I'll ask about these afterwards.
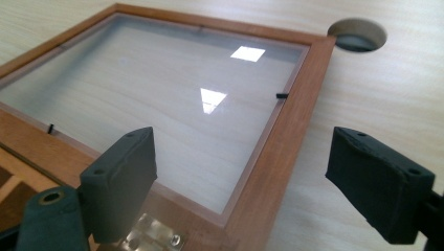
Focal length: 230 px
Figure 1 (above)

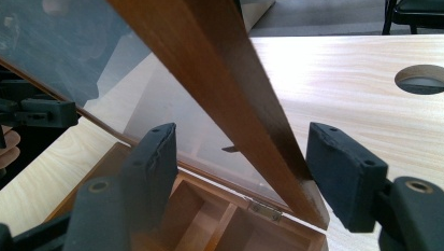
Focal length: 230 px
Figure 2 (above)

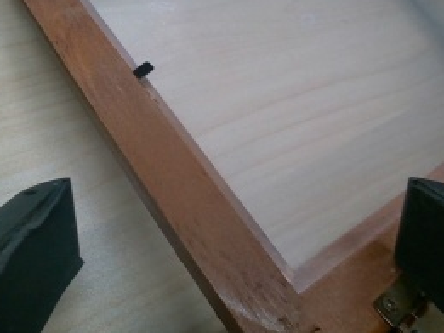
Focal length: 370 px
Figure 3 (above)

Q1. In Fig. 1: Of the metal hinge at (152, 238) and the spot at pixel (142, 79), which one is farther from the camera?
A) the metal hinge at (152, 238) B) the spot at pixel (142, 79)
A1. B)

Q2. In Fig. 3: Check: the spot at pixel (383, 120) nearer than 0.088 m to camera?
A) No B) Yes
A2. A)

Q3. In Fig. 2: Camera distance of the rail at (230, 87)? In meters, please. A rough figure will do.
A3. 0.05 m

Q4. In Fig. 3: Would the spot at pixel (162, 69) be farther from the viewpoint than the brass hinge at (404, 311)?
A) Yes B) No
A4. A)

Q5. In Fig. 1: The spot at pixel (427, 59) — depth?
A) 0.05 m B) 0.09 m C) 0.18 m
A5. C)

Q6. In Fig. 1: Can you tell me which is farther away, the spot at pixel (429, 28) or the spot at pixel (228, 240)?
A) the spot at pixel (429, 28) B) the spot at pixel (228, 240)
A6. A)

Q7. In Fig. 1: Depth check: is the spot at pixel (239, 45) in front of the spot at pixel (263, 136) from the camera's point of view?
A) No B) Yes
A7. A)

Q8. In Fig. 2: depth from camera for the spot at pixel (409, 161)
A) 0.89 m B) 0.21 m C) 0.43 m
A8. B)

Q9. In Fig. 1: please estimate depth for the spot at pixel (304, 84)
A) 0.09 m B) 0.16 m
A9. B)

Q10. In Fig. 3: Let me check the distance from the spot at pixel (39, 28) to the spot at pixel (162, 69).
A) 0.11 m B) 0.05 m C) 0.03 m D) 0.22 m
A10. B)

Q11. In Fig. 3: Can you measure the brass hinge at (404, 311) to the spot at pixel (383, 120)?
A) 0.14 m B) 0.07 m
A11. A)

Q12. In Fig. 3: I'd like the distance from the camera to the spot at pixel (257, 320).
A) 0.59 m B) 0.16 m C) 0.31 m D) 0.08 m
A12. D)

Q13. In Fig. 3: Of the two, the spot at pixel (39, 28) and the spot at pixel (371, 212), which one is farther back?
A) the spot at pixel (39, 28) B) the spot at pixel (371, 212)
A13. B)

